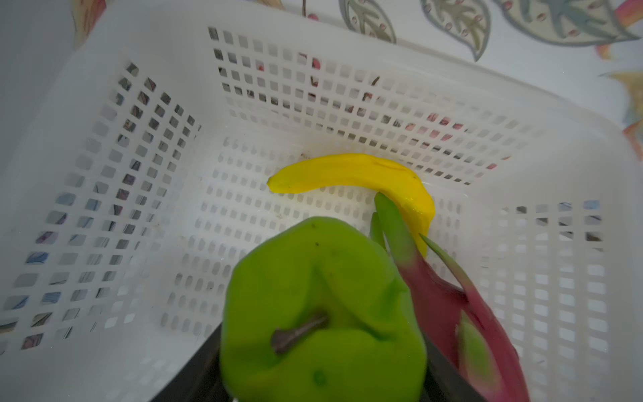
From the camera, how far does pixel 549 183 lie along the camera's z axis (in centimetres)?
17.1

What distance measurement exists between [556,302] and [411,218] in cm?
10.8

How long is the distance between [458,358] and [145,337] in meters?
0.23

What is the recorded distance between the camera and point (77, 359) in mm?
142

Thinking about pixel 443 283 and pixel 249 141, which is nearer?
pixel 443 283

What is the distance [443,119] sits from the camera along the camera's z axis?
17.2 cm

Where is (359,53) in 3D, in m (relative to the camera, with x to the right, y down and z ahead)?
(0.026, -0.085, 0.143)

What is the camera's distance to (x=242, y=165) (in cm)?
22.0

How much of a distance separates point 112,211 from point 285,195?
0.412ft

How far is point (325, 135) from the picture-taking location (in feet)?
0.68

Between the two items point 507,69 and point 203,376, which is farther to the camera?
point 507,69

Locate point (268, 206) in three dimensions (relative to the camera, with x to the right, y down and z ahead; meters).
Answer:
(-0.047, 0.010, 0.215)

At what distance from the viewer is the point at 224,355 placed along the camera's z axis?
0.06 metres

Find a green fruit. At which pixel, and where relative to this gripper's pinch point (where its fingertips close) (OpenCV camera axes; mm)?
(323,313), offset (1, -18, -29)

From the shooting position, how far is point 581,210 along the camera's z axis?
0.16 m

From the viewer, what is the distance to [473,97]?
0.492 feet

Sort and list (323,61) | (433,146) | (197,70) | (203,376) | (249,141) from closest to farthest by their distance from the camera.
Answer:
(203,376), (323,61), (197,70), (433,146), (249,141)

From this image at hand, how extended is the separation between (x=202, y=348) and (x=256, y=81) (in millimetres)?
166
